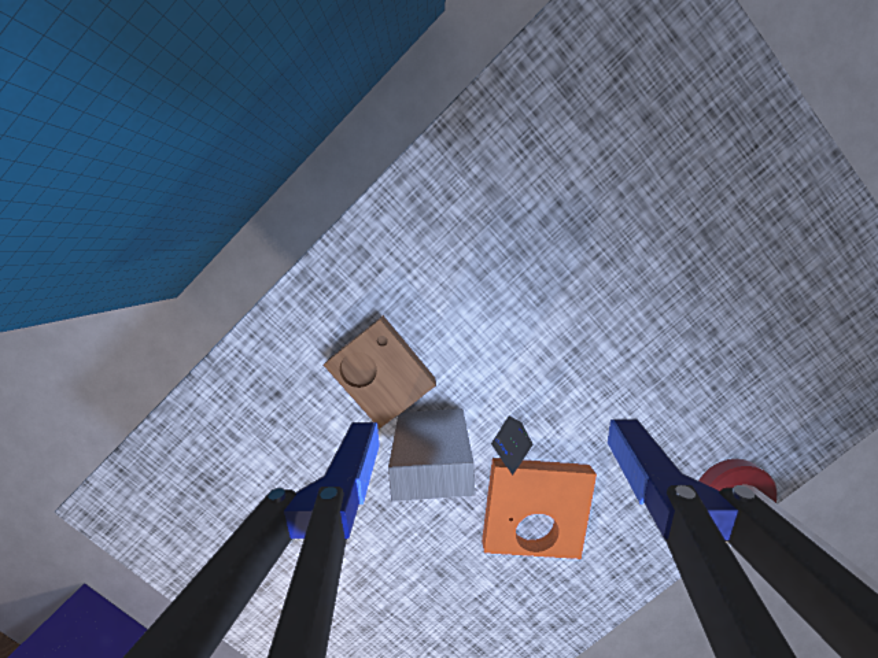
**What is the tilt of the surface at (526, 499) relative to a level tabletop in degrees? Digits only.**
0

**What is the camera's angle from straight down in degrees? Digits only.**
12

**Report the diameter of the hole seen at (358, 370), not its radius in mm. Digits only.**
40

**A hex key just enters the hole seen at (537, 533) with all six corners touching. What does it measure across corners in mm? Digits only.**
53

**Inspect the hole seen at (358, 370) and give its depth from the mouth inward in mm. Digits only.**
10

